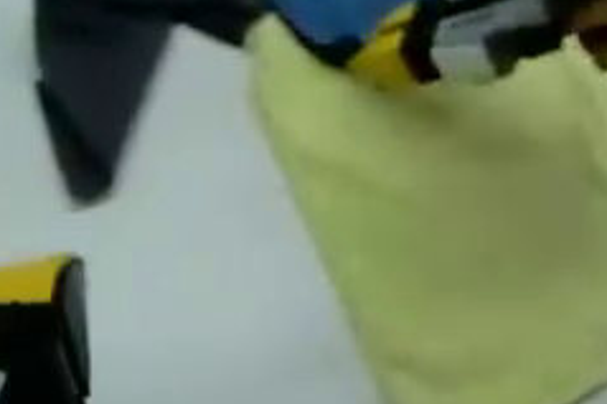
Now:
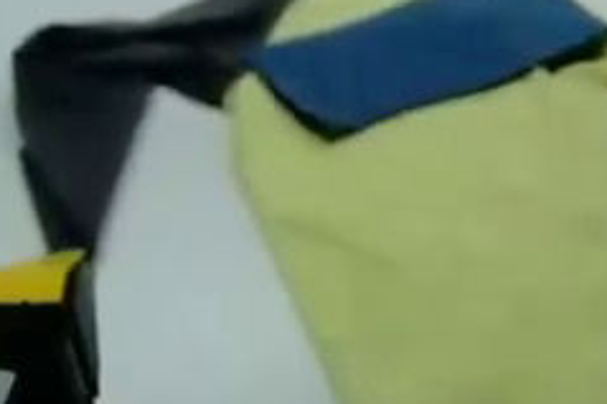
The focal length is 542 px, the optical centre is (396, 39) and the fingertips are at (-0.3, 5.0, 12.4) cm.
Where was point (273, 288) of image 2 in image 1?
[293, 224]
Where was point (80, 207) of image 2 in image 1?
[97, 138]
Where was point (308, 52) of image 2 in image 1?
out of view
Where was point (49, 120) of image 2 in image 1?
[68, 53]
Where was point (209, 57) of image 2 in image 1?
out of view
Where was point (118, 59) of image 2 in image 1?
out of view
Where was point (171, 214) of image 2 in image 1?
[191, 147]
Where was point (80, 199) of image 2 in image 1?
[97, 130]
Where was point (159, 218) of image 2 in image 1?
[179, 150]
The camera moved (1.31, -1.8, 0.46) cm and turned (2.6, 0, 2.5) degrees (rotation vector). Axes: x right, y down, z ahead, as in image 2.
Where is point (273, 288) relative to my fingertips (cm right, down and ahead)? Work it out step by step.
Same point in image 1: (293, 224)
Lens distortion: too large to triangulate
Depth ≈ 23.1 cm
Right of the camera ≈ -5.8 cm
Down from the camera ≈ 11.7 cm
Offset = (right, down, depth) - fingertips = (-5.8, 11.7, 23.1) - (-0.3, 5.0, 12.4) = (-5.5, 6.7, 10.7) cm
Between the fingers? no
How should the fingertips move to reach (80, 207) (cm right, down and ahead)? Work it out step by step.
Same point in image 1: (97, 138)
Lens distortion: too large to triangulate
Depth ≈ 23.7 cm
Right of the camera ≈ -16.4 cm
Down from the camera ≈ 8.7 cm
Offset = (right, down, depth) - fingertips = (-16.4, 8.7, 23.7) - (-0.3, 5.0, 12.4) = (-16.1, 3.7, 11.3) cm
Between the fingers? no
